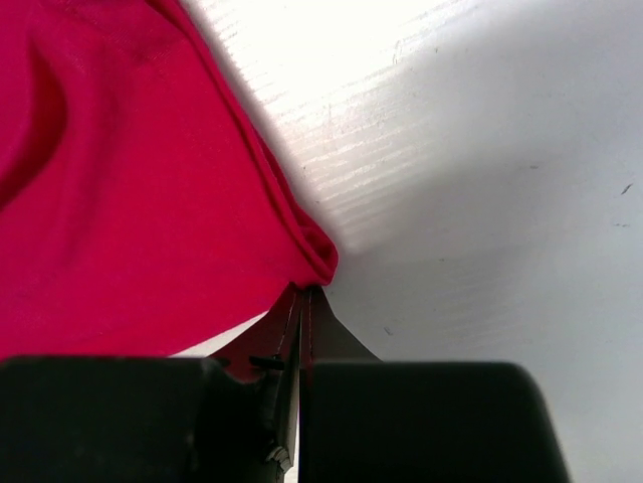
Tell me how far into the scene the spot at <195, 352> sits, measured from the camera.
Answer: about 171 mm
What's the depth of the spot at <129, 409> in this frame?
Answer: about 31 mm
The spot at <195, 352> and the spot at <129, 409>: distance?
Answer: about 150 mm
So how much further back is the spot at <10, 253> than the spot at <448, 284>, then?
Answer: about 25 mm
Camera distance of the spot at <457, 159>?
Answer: about 119 mm
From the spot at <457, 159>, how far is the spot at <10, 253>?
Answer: about 178 mm
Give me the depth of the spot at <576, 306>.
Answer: about 130 mm
